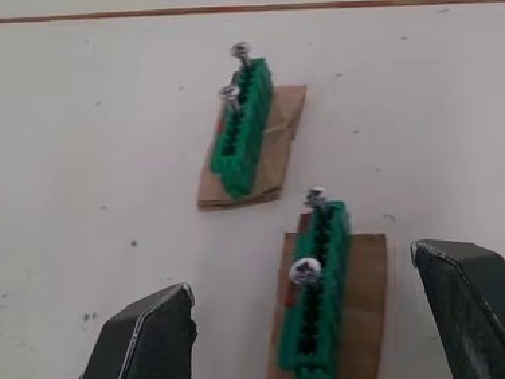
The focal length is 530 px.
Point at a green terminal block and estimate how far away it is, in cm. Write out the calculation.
Location: (316, 286)
Edges: (286, 297), (341, 303)
Span in pixels = √((341 - 286)² + (303 - 297)²) = 55 px
Real span ≈ 1.2 cm
Depth = focal length × real span / span in pixels = 530 × 1.2 / 55 = 11.6 cm
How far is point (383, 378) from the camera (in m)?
0.116
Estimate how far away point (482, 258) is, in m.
0.081
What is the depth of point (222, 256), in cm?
14.3
